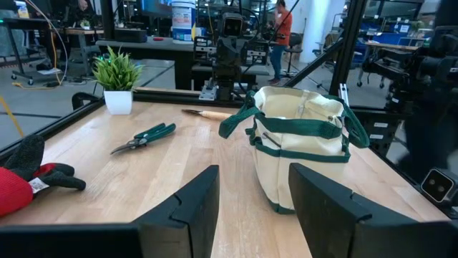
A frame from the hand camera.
> What distance lies between the bag at (296, 135) and the tips of the gripper?
188 millimetres
